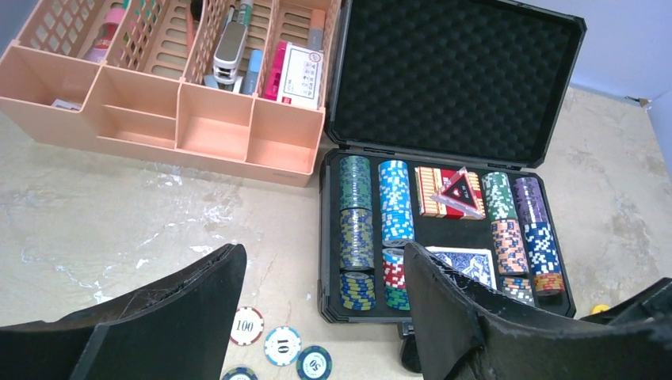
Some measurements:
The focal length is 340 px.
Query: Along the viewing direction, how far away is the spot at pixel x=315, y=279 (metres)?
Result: About 0.418 metres from the camera.
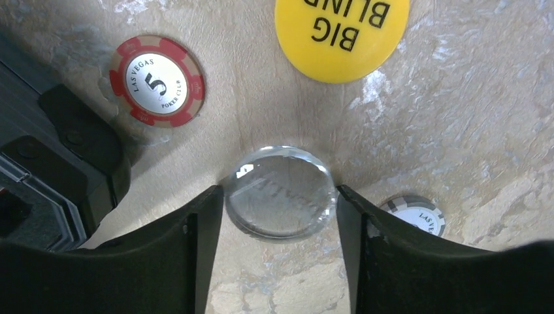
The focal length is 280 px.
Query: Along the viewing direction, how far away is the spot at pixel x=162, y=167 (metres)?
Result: About 0.145 metres from the camera.
